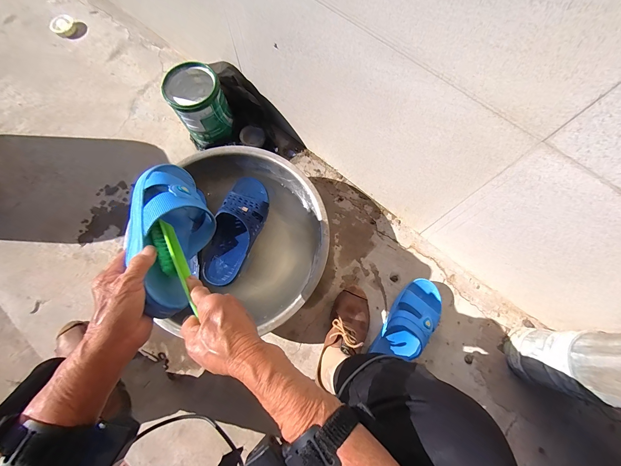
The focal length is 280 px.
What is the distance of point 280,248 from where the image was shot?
2.188 ft

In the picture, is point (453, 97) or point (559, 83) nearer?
point (559, 83)

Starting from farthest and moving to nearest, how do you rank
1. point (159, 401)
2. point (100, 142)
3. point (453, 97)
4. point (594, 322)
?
point (100, 142)
point (159, 401)
point (594, 322)
point (453, 97)

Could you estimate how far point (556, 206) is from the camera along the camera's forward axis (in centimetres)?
38.3

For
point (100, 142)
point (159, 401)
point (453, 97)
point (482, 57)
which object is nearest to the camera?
point (482, 57)

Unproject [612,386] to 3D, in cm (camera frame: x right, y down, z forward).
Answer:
(44.5, 22.6, 40.8)

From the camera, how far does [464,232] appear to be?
1.871 feet

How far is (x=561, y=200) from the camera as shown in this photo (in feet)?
1.217

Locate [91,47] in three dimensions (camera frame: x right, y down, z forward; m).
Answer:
(-0.714, -0.605, 0.900)

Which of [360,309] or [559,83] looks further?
[360,309]

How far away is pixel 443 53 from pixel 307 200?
13.79 inches

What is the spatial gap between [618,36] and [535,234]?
0.294 meters

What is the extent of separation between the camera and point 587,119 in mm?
287

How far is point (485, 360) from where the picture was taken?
2.036 feet

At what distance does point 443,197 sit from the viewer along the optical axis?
0.534 metres

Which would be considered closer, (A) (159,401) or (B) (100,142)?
(A) (159,401)

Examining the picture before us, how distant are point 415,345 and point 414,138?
0.439 m

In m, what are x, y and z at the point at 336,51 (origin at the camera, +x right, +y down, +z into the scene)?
(0.043, -0.296, 0.452)

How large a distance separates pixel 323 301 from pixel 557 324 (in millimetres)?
486

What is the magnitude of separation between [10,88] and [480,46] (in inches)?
49.40

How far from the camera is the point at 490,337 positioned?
63.2 cm

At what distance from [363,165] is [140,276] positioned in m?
0.509

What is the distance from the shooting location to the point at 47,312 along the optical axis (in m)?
0.657
